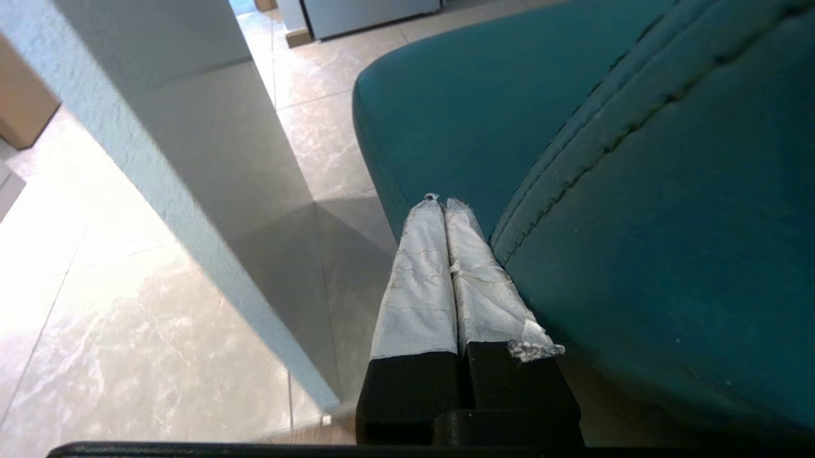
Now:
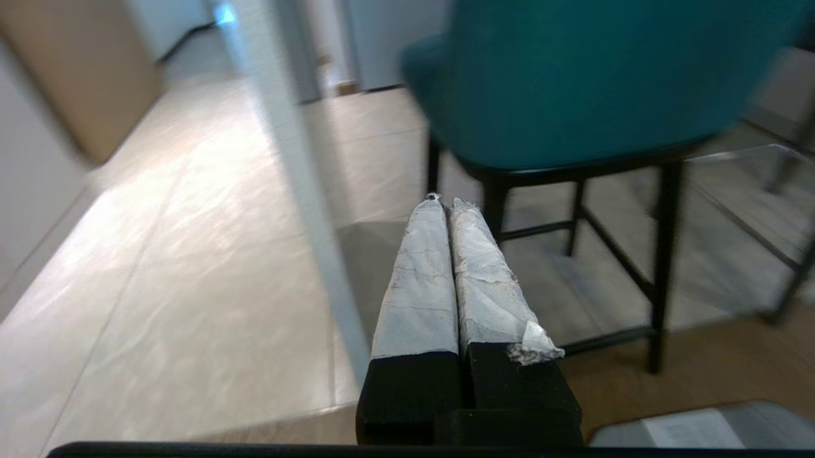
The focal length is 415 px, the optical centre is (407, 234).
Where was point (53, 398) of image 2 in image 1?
out of view
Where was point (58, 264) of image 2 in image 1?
out of view
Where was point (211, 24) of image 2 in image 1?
out of view
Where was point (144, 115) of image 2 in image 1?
out of view
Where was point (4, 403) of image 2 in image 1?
out of view
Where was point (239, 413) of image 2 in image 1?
out of view
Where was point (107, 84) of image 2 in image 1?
out of view
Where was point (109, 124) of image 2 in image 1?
out of view
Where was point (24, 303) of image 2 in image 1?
out of view
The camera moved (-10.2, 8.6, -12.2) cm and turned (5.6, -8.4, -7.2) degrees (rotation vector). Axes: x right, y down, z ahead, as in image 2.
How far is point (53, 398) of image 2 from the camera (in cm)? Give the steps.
In image 1: out of view, so can't triangulate
Estimated depth ≈ 97.2 cm
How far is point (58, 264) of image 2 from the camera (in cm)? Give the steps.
In image 1: out of view, so can't triangulate
Estimated depth ≈ 136.6 cm
